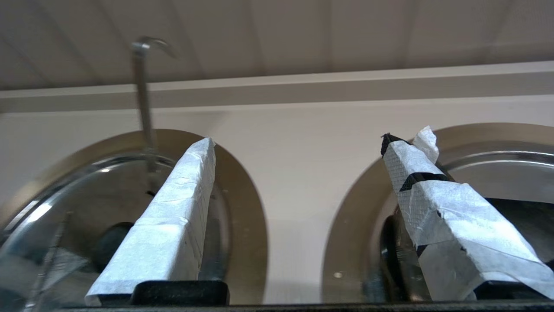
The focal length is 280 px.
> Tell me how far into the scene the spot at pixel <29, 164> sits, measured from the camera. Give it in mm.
around 305 millimetres
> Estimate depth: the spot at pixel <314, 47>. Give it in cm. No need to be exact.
around 28 centimetres
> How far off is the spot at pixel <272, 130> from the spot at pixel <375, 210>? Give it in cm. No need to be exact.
around 13 centimetres
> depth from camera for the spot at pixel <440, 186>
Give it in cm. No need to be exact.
around 9 centimetres
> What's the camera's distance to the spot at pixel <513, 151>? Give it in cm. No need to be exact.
around 23 centimetres
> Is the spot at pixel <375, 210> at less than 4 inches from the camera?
no
